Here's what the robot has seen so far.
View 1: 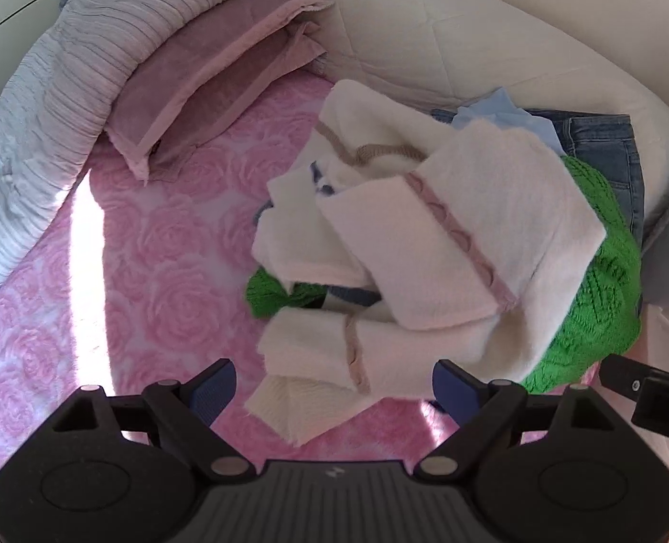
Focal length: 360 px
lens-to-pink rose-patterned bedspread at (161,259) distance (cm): 50.4
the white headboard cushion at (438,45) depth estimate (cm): 51.1
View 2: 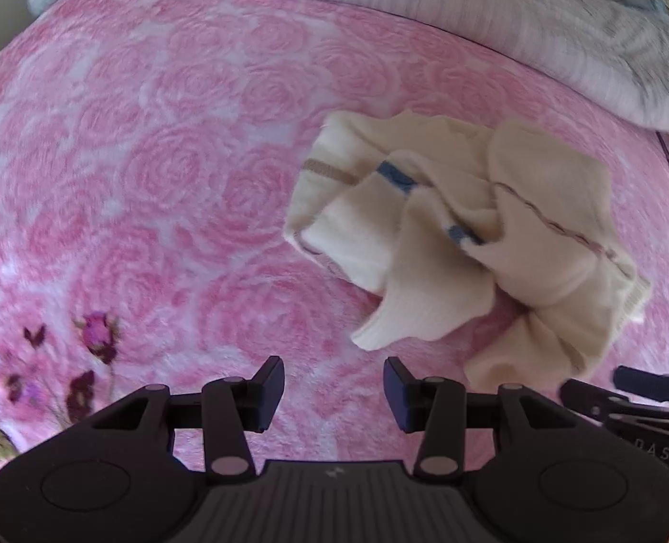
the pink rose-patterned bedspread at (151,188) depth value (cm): 32.2
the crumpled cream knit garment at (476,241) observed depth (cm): 25.1
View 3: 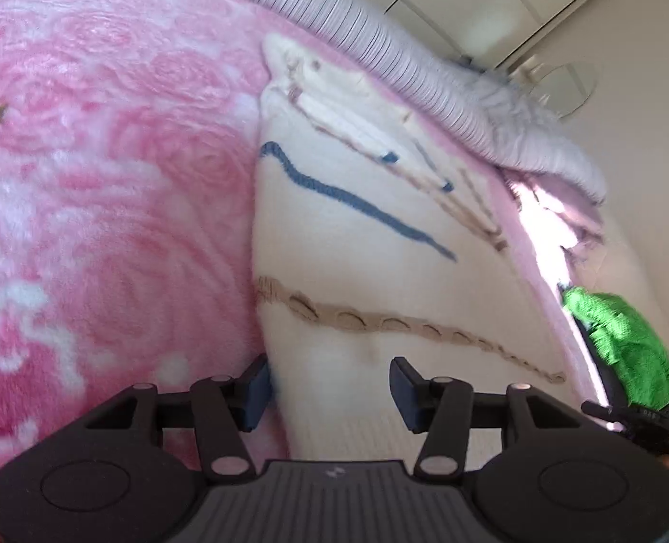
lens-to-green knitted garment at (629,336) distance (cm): 65.6
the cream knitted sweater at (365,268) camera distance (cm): 24.7
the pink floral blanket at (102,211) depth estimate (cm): 14.5
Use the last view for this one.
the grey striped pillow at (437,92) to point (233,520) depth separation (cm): 69.9
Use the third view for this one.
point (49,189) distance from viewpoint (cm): 12.8
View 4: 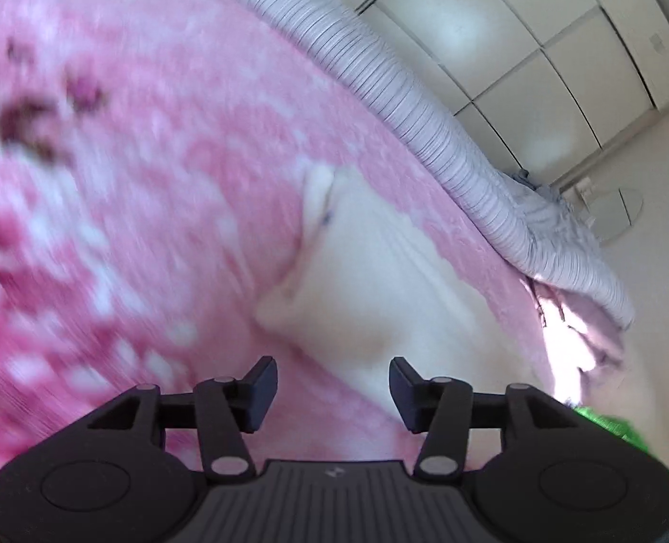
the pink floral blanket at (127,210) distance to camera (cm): 17.3
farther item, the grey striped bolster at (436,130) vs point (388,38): point (388,38)
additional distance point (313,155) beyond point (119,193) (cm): 24.7
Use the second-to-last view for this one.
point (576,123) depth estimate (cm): 151.6
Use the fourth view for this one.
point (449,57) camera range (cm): 185.3
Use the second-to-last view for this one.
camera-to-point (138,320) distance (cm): 13.3
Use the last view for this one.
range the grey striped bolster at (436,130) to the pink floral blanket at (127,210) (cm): 75.1
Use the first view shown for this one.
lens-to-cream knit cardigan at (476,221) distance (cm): 29.8
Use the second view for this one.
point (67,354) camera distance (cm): 23.8
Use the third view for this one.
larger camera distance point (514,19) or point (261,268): point (514,19)
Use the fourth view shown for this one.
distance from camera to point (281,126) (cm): 40.1
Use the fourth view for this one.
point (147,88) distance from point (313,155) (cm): 22.2
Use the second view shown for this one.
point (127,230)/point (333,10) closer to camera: point (127,230)
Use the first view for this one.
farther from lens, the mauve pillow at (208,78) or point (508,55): mauve pillow at (208,78)
